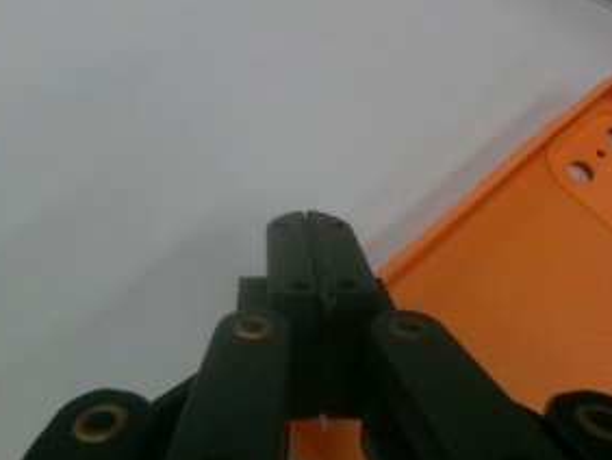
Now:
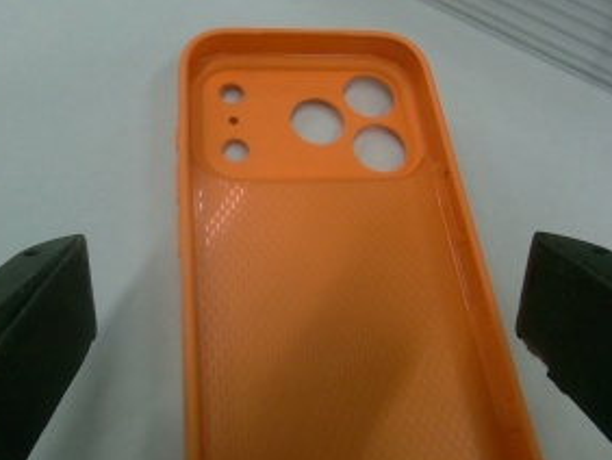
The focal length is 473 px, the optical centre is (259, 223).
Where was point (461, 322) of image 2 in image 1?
out of view
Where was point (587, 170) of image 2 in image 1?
out of view
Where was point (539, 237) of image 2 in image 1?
on the gripper
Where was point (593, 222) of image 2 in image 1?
out of view
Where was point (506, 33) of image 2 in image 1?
out of view
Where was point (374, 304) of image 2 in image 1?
out of view
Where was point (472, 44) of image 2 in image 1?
out of view
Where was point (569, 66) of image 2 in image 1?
out of view
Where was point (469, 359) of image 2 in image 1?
out of view
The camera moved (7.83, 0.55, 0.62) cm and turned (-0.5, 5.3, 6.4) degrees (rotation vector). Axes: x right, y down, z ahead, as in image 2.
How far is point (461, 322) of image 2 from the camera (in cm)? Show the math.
Same point in image 1: out of view, so can't triangulate
Depth by eye ≈ 12.2 cm
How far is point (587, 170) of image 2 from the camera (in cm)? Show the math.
Same point in image 1: out of view, so can't triangulate
Depth by eye ≈ 15.0 cm
